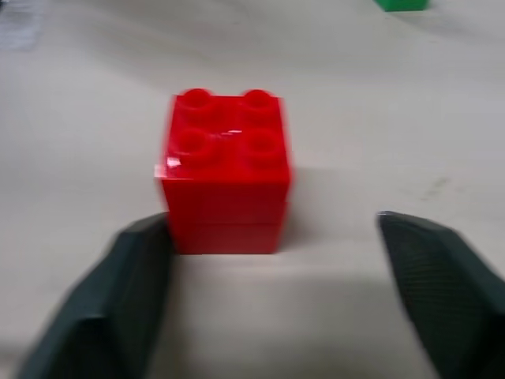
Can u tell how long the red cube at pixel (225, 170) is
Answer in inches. approximately 1.8in
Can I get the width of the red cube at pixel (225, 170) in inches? approximately 1.2in
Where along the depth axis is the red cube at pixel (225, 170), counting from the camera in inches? approximately 2.9in
